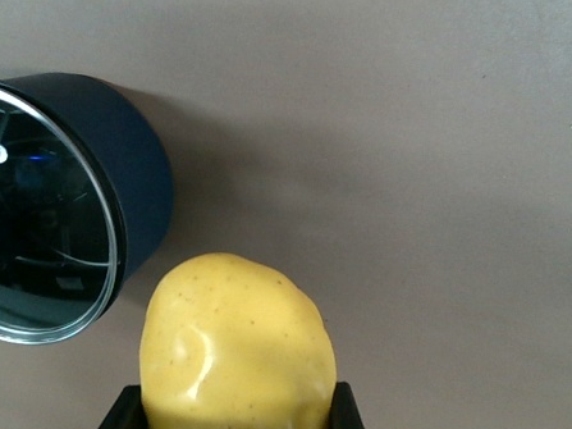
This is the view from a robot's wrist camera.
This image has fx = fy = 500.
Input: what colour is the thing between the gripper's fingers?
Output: yellow with small brown specks
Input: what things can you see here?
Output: a rounded speckled fruit-like object, a tumbler-like container, gripper fingers
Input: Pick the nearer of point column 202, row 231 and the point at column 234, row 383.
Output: the point at column 234, row 383
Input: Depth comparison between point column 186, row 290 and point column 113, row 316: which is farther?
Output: point column 113, row 316
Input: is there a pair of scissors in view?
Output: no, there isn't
